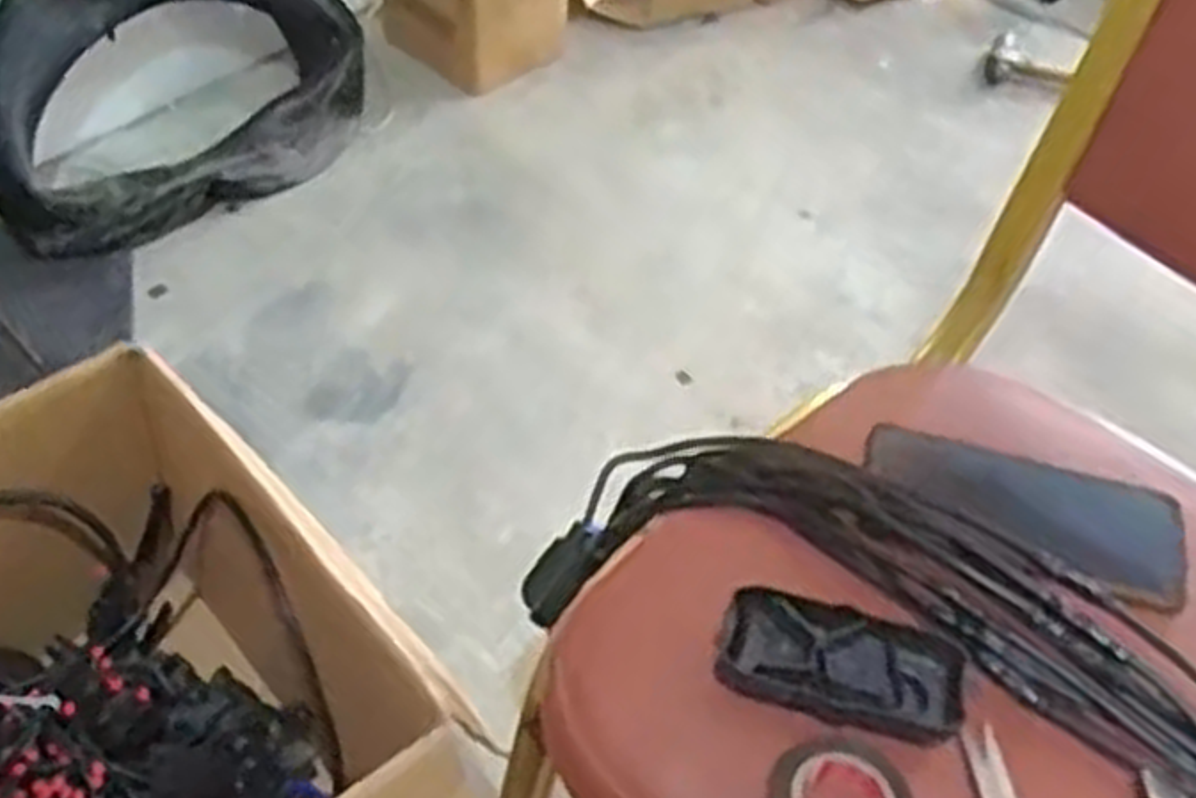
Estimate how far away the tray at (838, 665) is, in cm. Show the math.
Edges: (720, 627), (963, 706)
Physical size: about 12.1 cm
Size in the image = sqrt((963 - 720)^2 + (706 - 627)^2) = 256 px
Focal length: about 1330 px
Depth = focal length * physical size / size in the image = 1330 * 12.1 / 256 = 62.9 cm
